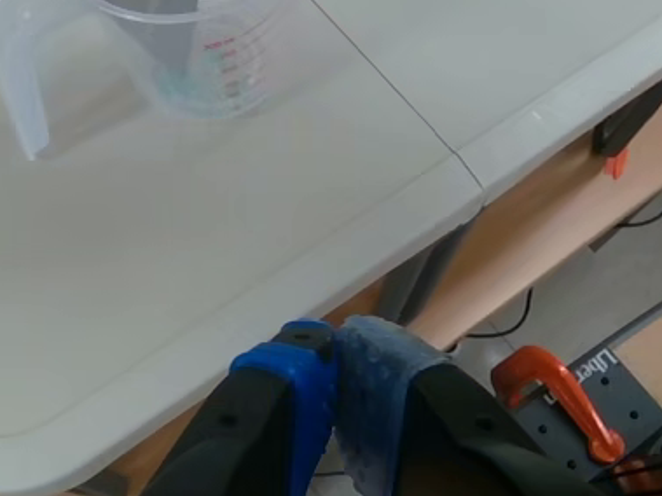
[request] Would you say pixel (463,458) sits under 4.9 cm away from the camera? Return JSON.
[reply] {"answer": false}
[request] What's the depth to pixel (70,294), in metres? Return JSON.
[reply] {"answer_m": 0.29}
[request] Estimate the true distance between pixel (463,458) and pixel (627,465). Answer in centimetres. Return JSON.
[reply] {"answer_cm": 45}
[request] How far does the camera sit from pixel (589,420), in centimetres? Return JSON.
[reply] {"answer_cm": 48}
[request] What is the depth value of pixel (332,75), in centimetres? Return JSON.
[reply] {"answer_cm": 35}
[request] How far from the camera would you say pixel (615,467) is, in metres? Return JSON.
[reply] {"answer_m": 0.48}
